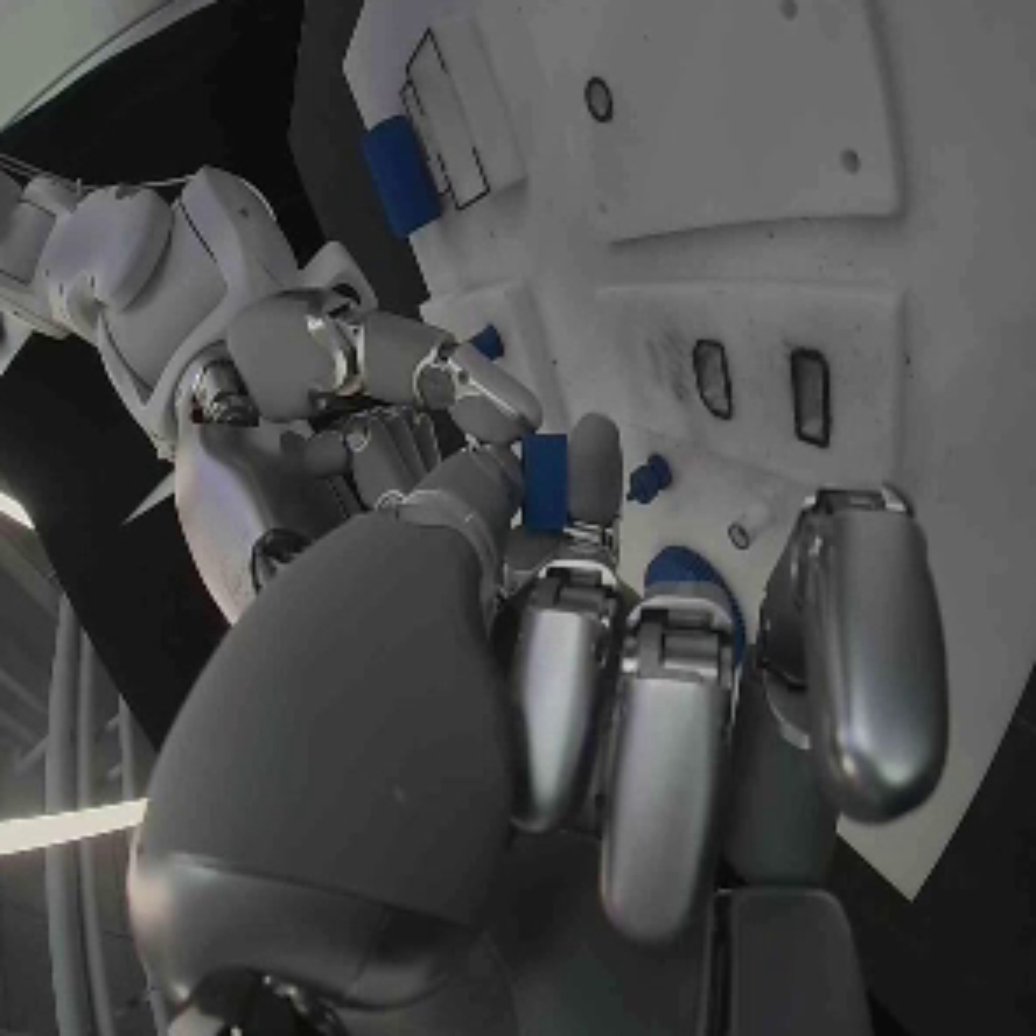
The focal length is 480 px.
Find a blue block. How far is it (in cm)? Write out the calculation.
Location: (404, 187)
Opposite edges: (382, 125), (419, 227)
Span in the image = sqrt((419 - 382)**2 + (227 - 125)**2) = 109 px
Actual span ~ 5.3 cm
Distance = focal length * actual span / span in the image = 480 * 5.3 / 109 = 23.3 cm
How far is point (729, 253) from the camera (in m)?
0.117
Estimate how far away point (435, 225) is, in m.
0.286
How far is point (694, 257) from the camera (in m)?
0.130
